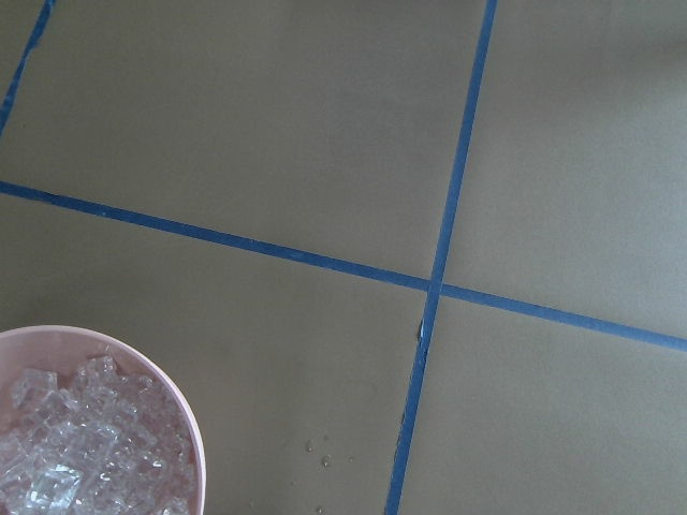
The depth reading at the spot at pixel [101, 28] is 0.455 meters.
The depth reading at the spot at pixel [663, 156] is 0.457 meters.
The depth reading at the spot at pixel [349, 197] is 0.435 meters.
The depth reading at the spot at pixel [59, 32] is 0.452 meters.
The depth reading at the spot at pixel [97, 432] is 0.346 meters.
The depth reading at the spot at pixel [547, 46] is 0.472 meters.
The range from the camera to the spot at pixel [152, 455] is 0.352 meters.
